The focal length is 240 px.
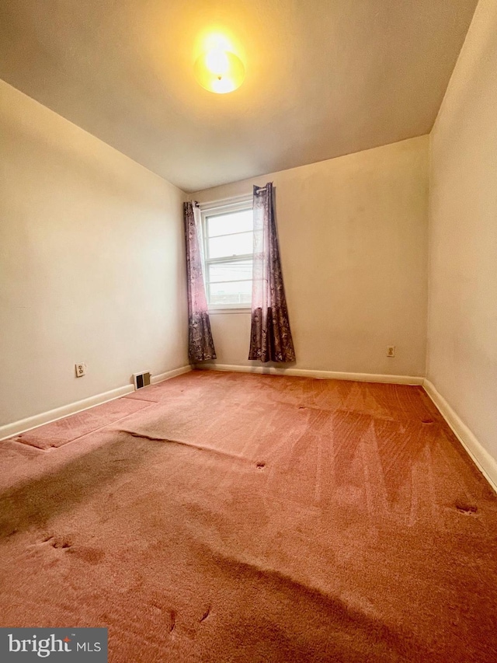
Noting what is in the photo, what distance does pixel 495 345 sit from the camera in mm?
1105

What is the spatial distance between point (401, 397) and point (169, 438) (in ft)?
6.30

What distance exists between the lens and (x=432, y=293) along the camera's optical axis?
2.18 metres

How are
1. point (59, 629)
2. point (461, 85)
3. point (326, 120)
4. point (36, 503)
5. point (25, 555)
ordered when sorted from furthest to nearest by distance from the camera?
point (326, 120) > point (461, 85) > point (36, 503) > point (25, 555) > point (59, 629)

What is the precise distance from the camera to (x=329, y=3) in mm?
1284

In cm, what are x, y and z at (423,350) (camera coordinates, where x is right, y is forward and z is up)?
(172, 240, -18)

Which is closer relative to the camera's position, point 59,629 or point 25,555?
point 59,629

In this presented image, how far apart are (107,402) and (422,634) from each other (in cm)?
239

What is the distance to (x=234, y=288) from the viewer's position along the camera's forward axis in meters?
3.23

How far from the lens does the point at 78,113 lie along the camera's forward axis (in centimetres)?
191

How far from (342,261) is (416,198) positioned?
33.0 inches

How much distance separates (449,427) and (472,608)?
1.18 meters

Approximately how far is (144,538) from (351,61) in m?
2.78

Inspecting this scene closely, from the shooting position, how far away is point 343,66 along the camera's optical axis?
5.27 feet

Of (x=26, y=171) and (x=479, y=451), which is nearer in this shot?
(x=479, y=451)

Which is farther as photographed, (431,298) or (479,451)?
(431,298)

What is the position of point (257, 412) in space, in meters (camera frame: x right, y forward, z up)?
(0.07, 1.93, -0.64)

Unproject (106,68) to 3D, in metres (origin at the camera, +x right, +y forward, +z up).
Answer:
(-0.91, 1.56, 1.68)

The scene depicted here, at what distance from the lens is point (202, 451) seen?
140 centimetres

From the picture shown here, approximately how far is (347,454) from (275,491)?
49 centimetres

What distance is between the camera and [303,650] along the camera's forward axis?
562 millimetres

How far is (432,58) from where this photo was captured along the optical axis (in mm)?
1560

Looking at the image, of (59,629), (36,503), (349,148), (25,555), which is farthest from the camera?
(349,148)
